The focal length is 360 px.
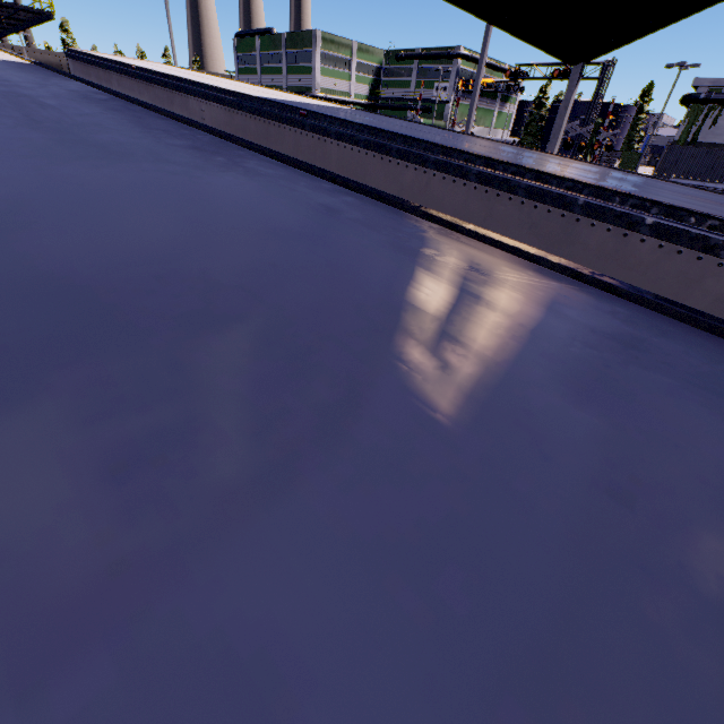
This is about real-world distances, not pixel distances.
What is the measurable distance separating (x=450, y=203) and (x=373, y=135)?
49.5 inches

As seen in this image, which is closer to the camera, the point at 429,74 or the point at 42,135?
the point at 42,135

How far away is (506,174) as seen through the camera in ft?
10.5

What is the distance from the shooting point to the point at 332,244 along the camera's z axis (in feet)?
2.97

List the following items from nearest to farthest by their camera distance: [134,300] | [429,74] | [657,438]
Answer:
[657,438]
[134,300]
[429,74]

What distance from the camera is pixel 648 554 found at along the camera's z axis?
356 mm

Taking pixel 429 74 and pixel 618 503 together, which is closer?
pixel 618 503

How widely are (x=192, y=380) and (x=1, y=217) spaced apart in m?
0.68

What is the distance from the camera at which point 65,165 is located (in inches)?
43.1

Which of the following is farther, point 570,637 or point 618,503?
point 618,503

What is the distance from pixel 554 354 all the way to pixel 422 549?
46 cm

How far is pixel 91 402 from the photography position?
0.40 meters

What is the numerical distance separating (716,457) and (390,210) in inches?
42.4

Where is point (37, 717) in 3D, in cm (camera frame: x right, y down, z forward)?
(-19, 21, 21)

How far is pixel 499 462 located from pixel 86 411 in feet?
1.52

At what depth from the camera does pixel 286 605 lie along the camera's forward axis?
0.28 metres

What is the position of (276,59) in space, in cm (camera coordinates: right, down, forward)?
(-1506, -5337, 6384)

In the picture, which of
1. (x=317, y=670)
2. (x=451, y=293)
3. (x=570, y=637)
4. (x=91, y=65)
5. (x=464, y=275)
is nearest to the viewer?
(x=317, y=670)

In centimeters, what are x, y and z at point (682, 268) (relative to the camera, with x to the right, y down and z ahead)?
(229, -67, 258)

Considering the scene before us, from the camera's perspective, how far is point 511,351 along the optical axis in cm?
63

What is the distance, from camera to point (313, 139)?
4.61 metres

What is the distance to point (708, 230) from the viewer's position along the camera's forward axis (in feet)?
8.04

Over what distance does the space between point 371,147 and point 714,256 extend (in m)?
3.23
